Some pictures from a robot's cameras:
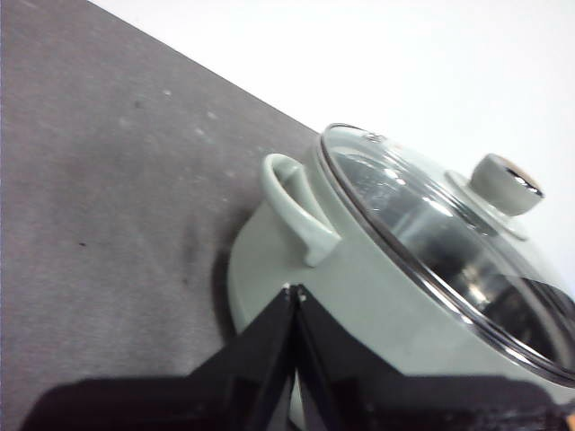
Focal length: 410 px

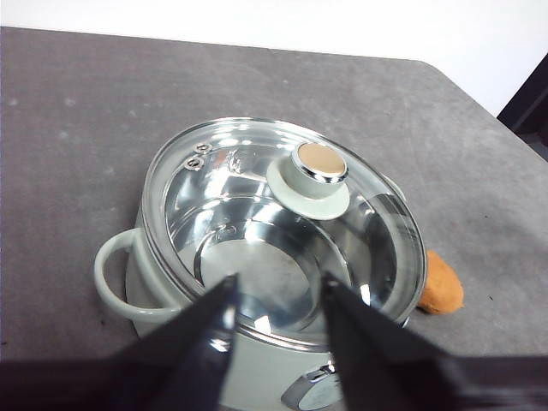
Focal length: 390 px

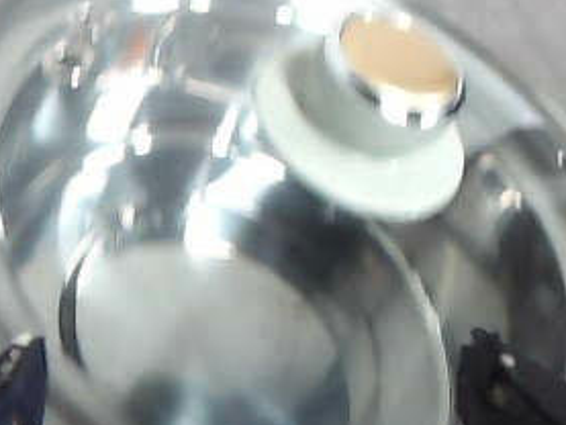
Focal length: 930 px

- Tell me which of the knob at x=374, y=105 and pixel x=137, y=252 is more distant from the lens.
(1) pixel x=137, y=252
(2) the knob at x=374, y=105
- (1)
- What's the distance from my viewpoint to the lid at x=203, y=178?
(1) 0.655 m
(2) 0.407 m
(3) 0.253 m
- (2)
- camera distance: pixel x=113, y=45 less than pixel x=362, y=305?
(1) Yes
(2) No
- (1)
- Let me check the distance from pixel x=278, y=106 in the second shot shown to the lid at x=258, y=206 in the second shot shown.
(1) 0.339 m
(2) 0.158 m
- (1)
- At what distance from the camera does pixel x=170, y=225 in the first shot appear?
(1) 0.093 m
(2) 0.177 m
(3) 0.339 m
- (3)
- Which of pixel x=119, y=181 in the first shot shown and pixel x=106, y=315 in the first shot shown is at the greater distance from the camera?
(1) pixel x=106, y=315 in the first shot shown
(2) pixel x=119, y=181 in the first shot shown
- (2)
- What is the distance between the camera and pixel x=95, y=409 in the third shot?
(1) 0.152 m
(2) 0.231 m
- (2)
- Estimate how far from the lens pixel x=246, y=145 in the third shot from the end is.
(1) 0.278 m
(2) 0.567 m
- (2)
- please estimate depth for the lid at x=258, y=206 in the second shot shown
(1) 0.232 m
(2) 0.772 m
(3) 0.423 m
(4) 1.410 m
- (3)
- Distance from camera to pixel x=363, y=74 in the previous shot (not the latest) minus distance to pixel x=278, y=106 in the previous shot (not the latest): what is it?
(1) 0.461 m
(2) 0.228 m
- (2)
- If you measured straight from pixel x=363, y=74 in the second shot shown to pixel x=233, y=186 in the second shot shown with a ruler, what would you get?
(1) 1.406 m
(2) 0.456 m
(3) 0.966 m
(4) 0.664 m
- (4)
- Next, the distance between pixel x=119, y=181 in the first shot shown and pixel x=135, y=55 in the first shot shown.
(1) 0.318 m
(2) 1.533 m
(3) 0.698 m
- (1)
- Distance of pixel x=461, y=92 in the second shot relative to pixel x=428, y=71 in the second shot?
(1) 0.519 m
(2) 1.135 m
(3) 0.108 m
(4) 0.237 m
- (3)
